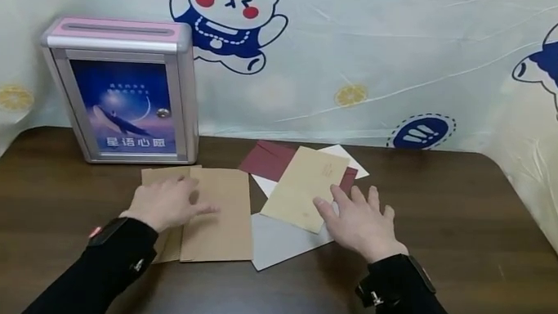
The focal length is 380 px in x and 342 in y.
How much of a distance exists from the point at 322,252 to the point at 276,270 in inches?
3.46

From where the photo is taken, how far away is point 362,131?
2.728 feet

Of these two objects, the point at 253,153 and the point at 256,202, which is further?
the point at 253,153

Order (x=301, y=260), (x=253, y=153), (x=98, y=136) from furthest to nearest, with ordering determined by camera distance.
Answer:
(x=253, y=153) > (x=98, y=136) > (x=301, y=260)

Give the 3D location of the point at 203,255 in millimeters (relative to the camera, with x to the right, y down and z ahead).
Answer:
(-116, 169, 587)

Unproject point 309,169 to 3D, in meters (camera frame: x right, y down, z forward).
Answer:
(0.062, 0.029, 0.767)

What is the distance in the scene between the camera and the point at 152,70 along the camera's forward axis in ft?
1.944

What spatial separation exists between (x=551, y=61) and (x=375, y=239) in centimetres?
53.0

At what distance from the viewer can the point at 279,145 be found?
82.5 cm

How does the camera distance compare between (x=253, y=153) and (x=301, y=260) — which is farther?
(x=253, y=153)

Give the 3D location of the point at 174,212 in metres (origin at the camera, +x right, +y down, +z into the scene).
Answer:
(-0.144, 0.085, 0.526)

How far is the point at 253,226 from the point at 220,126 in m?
0.270

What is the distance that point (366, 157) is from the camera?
2.810 ft

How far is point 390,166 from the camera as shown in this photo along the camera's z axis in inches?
33.17

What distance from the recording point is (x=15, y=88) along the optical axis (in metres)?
0.673

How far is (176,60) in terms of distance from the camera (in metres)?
0.577

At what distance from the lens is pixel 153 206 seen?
506 millimetres

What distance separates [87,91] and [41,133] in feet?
0.875

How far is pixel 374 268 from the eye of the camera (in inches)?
17.75

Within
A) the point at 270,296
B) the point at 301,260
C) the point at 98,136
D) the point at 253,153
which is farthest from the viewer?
the point at 253,153

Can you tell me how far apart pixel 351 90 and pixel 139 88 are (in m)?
0.382

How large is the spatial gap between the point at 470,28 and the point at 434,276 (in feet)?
1.529
